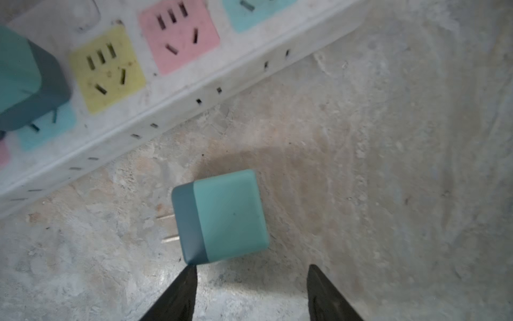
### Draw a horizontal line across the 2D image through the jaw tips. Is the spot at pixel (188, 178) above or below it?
above

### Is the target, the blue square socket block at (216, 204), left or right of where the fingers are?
left

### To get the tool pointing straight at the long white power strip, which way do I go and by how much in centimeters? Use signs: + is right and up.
[0.1, 9.6]

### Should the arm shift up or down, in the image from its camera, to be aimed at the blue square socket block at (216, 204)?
up

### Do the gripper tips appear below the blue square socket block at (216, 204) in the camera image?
yes

